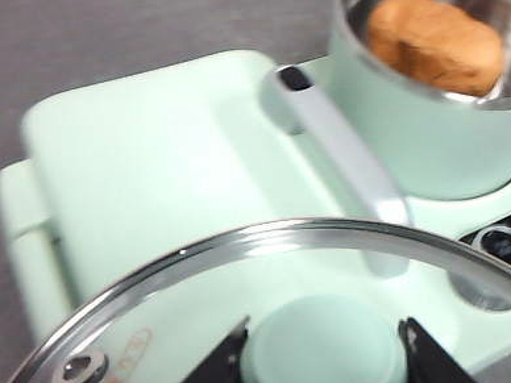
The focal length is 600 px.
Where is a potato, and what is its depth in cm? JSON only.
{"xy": [433, 41], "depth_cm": 37.8}
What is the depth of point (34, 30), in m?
0.55
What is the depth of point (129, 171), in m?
0.34
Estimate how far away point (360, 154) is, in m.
0.32
